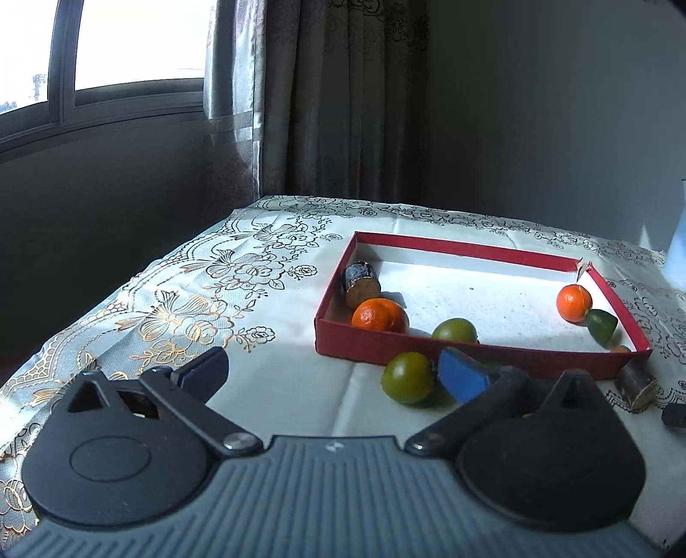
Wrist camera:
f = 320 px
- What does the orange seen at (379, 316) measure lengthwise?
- I'd say 3.9 centimetres.
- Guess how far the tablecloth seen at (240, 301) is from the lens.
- That's 29.9 centimetres.
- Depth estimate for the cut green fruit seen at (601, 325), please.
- Roughly 22.7 centimetres.
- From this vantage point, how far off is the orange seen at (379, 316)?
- It's 22.4 centimetres away.
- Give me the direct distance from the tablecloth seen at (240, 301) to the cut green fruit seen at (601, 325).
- Roughly 35.9 centimetres.
